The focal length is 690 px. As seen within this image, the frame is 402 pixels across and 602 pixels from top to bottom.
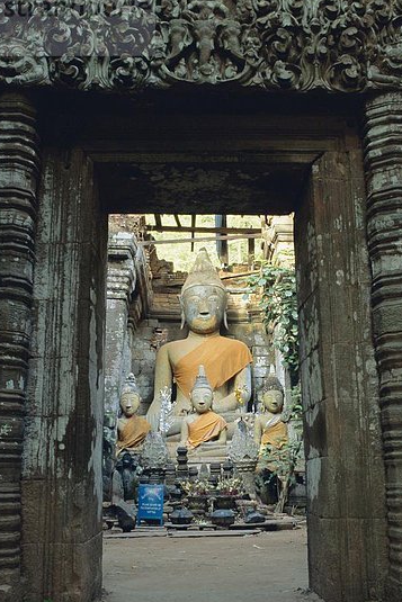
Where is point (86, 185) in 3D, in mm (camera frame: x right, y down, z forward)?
(-855, -863, 5127)

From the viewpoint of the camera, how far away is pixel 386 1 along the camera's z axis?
4.95 metres

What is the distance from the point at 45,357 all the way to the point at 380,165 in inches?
107

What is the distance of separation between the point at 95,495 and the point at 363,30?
152 inches

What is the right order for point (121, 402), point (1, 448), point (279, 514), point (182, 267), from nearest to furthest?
point (1, 448)
point (279, 514)
point (121, 402)
point (182, 267)

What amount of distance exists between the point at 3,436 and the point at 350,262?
2.66 metres

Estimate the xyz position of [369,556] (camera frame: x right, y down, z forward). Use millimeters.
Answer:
(1104, 1671, 4442)

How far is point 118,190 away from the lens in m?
5.78

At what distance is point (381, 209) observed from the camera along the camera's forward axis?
4.79 meters

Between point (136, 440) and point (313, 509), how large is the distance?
9.85 m

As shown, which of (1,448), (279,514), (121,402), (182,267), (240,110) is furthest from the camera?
(182,267)

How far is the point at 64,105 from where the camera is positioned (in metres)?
5.13

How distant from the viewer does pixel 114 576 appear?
599cm

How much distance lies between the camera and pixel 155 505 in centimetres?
1066

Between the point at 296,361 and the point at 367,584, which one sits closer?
the point at 367,584

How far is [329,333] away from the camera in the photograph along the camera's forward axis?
4.82m

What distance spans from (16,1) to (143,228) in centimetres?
1312

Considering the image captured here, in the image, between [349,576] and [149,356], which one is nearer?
[349,576]

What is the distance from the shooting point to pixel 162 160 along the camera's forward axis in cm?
522

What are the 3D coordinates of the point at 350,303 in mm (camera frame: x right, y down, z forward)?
(1070, 16, 4880)

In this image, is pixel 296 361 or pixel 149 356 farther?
pixel 149 356

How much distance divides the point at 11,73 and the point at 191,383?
42.7 feet

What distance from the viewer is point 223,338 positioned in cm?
1803
